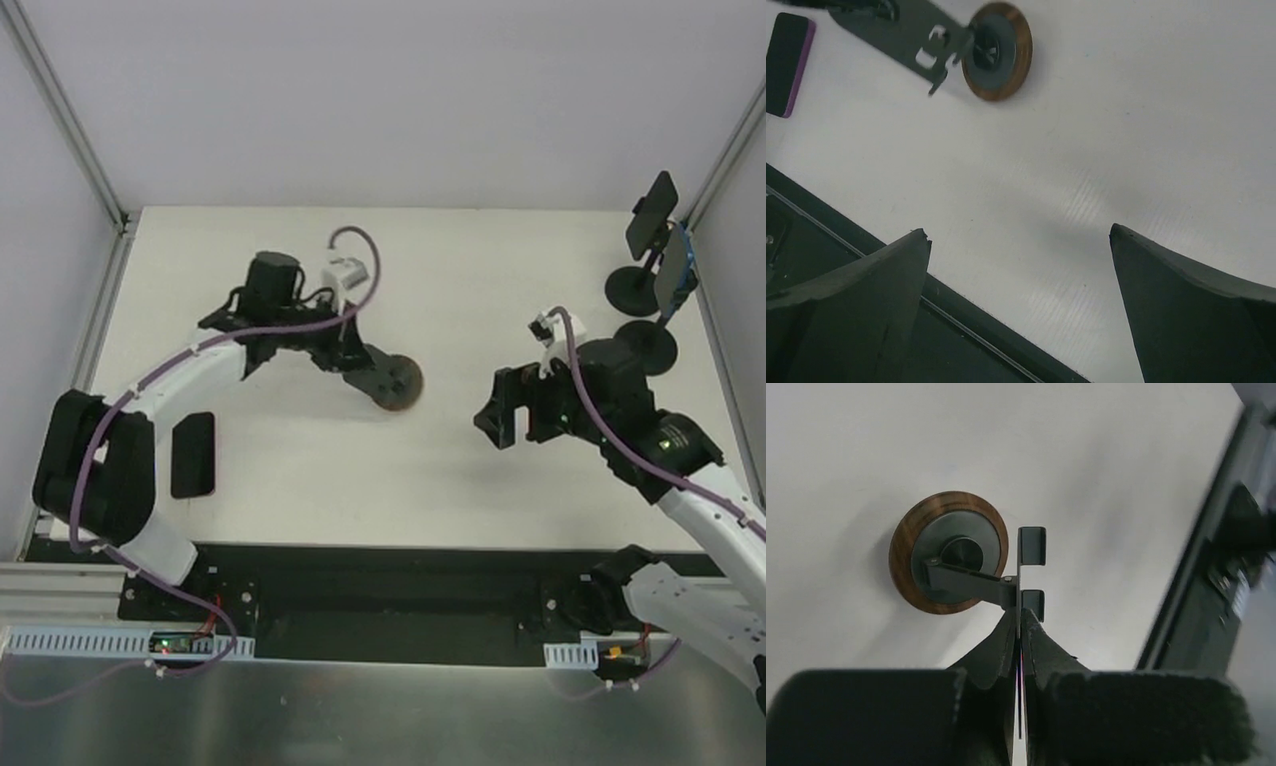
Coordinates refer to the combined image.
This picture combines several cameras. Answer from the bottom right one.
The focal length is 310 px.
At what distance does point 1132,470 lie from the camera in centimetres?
40.3

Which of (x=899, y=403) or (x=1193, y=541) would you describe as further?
(x=1193, y=541)

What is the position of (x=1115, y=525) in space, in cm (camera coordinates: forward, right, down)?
(38.0, 11.3, -6.6)

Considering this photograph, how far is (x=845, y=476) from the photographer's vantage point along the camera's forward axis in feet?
0.790

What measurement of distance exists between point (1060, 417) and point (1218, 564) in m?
0.322

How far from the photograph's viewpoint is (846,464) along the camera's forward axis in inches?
9.52

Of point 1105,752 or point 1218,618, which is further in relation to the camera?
point 1218,618

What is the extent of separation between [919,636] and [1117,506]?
0.902 feet

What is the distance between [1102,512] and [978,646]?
311 millimetres

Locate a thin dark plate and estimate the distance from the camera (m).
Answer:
(1031, 547), 0.162 m

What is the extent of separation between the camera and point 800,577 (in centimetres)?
22.2

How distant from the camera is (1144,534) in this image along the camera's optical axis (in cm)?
40.4

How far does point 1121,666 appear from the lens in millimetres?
368

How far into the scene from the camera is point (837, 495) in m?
0.238

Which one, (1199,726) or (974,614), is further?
(974,614)

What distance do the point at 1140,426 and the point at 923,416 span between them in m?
0.290

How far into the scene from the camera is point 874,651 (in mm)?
241

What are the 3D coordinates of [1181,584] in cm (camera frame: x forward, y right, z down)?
(43.5, 22.3, 0.8)
